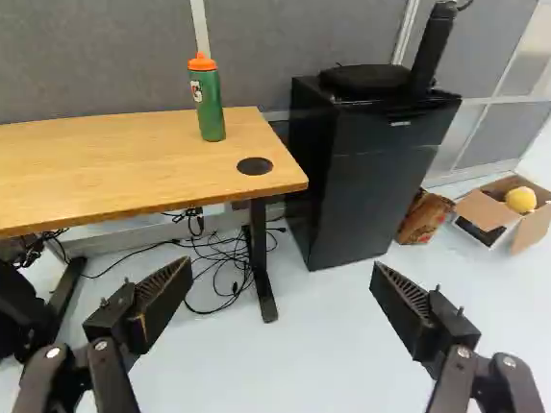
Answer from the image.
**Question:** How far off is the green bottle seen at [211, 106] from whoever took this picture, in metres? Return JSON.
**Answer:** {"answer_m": 0.656}

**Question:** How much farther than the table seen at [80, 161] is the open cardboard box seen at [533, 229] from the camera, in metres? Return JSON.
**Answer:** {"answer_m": 0.601}

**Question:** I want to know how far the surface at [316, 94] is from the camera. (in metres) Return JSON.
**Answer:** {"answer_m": 0.792}

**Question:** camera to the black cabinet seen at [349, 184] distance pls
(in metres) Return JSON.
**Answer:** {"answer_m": 0.864}

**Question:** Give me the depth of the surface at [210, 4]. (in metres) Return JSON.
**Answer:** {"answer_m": 0.799}

